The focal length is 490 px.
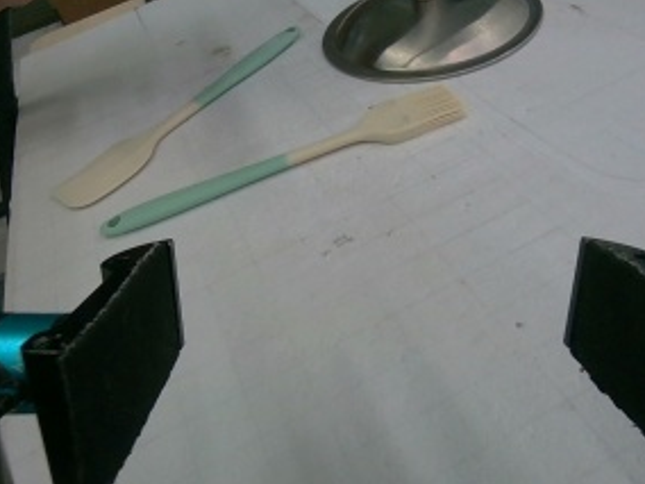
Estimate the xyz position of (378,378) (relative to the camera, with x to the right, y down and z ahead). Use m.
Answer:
(0.020, 0.049, 0.176)

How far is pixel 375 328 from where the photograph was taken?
19.0cm

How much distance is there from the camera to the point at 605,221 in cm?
20.0

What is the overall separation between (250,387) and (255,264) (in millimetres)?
61

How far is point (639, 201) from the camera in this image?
0.203 meters

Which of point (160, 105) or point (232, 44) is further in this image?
point (232, 44)

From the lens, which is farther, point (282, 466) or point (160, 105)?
point (160, 105)

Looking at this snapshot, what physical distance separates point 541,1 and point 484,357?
0.894 feet

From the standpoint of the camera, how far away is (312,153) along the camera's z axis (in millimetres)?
267

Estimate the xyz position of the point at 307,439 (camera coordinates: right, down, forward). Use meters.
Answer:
(-0.005, 0.067, 0.167)

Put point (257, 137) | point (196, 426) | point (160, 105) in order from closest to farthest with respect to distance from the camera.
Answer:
point (196, 426) → point (257, 137) → point (160, 105)

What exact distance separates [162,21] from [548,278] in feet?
1.384

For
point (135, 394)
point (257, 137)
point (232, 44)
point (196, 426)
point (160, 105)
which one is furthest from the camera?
point (232, 44)

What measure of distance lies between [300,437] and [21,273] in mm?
185

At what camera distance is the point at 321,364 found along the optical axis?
0.185 meters

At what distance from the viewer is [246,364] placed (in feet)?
0.629

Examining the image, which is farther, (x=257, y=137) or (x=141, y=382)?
(x=257, y=137)

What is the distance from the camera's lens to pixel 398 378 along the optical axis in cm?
17.4

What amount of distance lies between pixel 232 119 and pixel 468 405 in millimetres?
229

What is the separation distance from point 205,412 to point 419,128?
173 millimetres

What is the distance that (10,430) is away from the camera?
19.5 centimetres

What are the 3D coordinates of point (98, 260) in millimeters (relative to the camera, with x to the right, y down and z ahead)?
(-115, 9, 253)

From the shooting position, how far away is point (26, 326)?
7.1 centimetres
